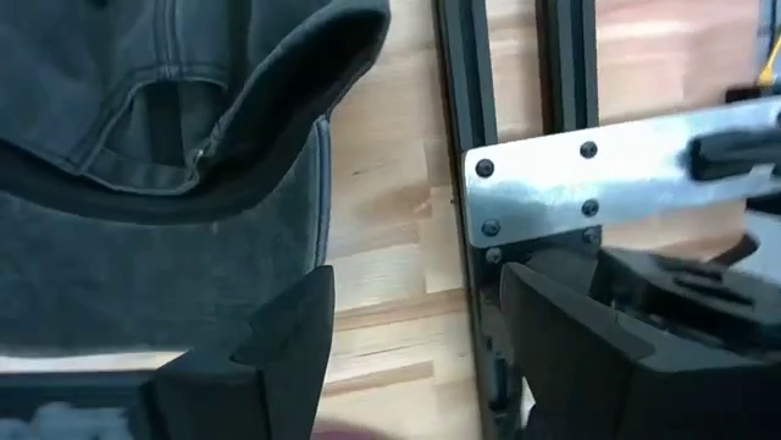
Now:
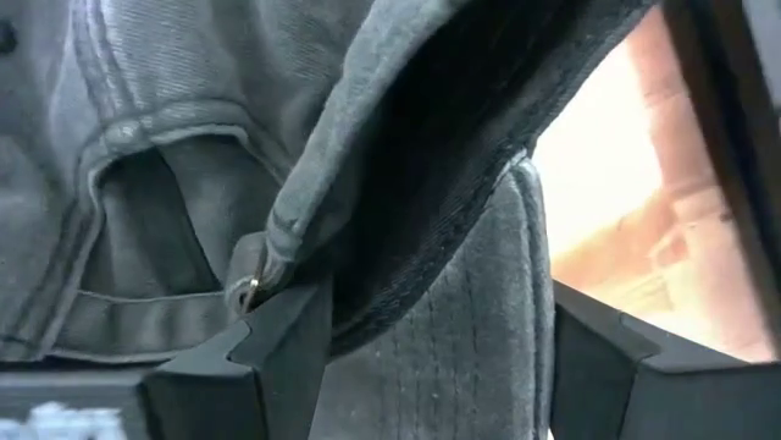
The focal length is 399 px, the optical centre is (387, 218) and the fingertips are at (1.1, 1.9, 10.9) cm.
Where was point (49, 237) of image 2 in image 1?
[93, 112]
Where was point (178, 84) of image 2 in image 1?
[203, 52]
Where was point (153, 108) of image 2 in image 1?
[188, 63]
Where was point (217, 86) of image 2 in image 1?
[223, 59]
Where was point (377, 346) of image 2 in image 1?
[255, 210]
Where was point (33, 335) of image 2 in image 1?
[77, 162]
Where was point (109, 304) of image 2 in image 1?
[117, 159]
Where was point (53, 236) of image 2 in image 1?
[95, 111]
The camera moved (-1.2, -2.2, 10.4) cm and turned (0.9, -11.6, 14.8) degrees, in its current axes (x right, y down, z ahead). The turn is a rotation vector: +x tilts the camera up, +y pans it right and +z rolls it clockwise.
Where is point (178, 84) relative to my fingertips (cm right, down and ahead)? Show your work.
Same point in image 1: (203, 52)
Lens distortion: small
Corrected for the turn = (203, 52) rotated by (-0.9, 11.6, -14.8) degrees = (262, 110)
Shift in x = 262 - 178 = 84 px
Pixels from centre = 262 - 387 = -125 px
Depth = (focal length × move right - pixels from centre × move ahead) / shift = (399 × (-1.2) - (-125) × 10.4) / 84 = (-478.8 - (-1300)) / 84 = 821.2 / 84 = 9.8 cm
Right of the camera = (x - centre x) × depth / focal length = (178 - 387) × 9.8 / 399 = -5.1 cm
Down from the camera = (y - centre y) × depth / focal length = (84 - 218) × 9.8 / 399 = -3.3 cm
From the fingertips = (right, down, depth) - fingertips = (-5.1, -3.3, 9.8) - (1.1, 1.9, 10.9) = (-6.2, -5.2, -1.1) cm
Would closing now pinch that exact spot? no
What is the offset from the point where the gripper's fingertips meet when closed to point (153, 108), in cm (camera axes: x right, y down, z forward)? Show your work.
Same point in image 1: (188, 63)
Lens distortion: small
Corrected for the turn = (188, 63) rotated by (-0.9, 11.6, -14.8) degrees = (252, 124)
Shift in x = 252 - 153 = 99 px
Pixels from centre = 252 - 387 = -135 px
Depth = (focal length × move right - pixels from centre × move ahead) / shift = (399 × (-1.2) - (-135) × 10.4) / 99 = (-478.8 - (-1404)) / 99 = 925.2 / 99 = 9.3 cm
Right of the camera = (x - centre x) × depth / focal length = (153 - 387) × 9.3 / 399 = -5.5 cm
Down from the camera = (y - centre y) × depth / focal length = (108 - 218) × 9.3 / 399 = -2.6 cm
From the fingertips = (right, down, depth) - fingertips = (-5.5, -2.6, 9.3) - (1.1, 1.9, 10.9) = (-6.6, -4.5, -1.6) cm
Would closing now pinch that exact spot? no
